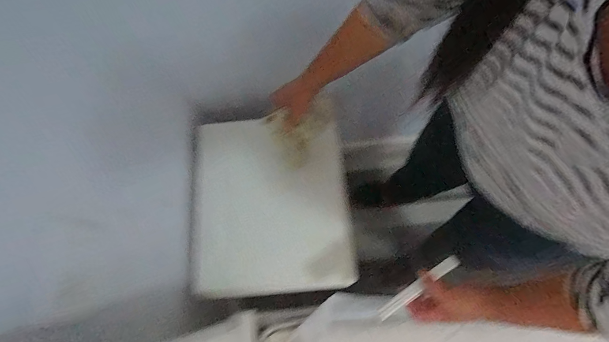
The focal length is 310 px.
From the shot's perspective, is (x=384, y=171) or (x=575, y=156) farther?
(x=384, y=171)

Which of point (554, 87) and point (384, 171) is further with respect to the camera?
point (384, 171)

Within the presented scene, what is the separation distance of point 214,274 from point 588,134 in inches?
28.11

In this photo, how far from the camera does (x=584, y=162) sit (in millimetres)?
209

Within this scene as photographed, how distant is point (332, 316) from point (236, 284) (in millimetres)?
233

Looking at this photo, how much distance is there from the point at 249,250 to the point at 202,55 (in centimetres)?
45.8

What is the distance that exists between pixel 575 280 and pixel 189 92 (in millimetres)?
700

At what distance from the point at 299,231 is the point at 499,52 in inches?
24.30

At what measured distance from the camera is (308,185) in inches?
32.01

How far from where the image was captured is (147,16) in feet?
1.547

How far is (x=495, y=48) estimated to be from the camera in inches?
9.27

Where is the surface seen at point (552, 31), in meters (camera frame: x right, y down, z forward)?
(0.151, -0.085, 0.188)

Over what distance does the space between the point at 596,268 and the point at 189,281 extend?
70.8 centimetres

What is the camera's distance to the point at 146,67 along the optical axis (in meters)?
0.566

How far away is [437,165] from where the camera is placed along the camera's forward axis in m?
0.748

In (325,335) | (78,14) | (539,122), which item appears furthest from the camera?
(325,335)

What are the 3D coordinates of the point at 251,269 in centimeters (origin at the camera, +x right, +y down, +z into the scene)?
(-12.8, 23.7, 74.6)

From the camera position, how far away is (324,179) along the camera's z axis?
2.633ft

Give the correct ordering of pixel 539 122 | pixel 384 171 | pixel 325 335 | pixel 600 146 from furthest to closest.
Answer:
pixel 384 171 → pixel 325 335 → pixel 539 122 → pixel 600 146

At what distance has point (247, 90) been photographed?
0.718 m

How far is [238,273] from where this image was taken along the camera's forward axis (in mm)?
739

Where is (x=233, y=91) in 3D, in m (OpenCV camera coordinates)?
(-0.161, -0.180, 0.701)

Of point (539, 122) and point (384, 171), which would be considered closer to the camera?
point (539, 122)
